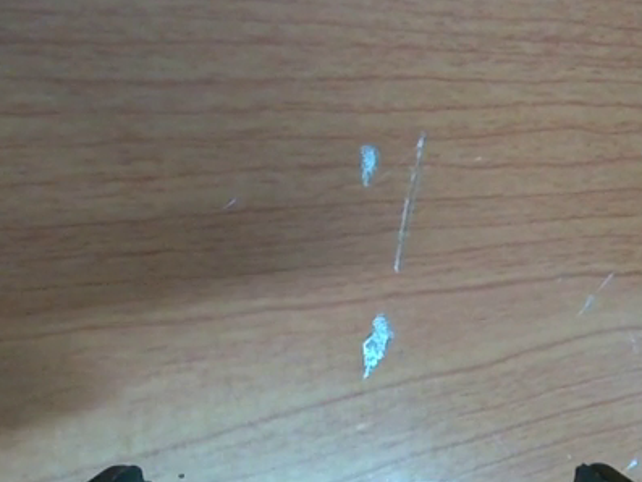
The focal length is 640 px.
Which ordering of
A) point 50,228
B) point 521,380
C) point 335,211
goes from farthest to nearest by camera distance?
point 521,380, point 335,211, point 50,228

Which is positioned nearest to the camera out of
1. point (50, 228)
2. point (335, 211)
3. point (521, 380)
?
point (50, 228)

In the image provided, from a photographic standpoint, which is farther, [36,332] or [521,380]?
[521,380]

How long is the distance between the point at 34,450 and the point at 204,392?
3.1 centimetres

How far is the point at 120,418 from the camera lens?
11.5 centimetres

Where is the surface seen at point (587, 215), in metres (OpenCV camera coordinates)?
(0.068, -0.006, 0.158)

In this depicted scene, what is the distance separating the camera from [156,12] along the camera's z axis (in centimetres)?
11.3

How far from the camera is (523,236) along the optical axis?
15.0 centimetres

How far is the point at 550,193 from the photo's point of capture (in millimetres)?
153

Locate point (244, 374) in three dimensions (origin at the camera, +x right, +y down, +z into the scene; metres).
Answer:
(-0.015, 0.026, 0.124)

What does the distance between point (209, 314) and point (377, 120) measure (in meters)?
0.05

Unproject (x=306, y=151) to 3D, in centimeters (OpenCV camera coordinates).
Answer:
(-0.3, -1.8, 12.6)

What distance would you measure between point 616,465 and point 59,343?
0.488 feet

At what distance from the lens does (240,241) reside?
122 millimetres

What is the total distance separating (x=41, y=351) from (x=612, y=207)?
137 mm

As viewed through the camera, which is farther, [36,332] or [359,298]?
[359,298]

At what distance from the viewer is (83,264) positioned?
0.363 ft

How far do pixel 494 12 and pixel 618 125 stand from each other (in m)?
0.05

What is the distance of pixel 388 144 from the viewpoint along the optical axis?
13.3cm

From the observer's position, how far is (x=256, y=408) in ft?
0.41

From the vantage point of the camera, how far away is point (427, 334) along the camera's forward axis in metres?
0.14

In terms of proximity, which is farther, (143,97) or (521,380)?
(521,380)
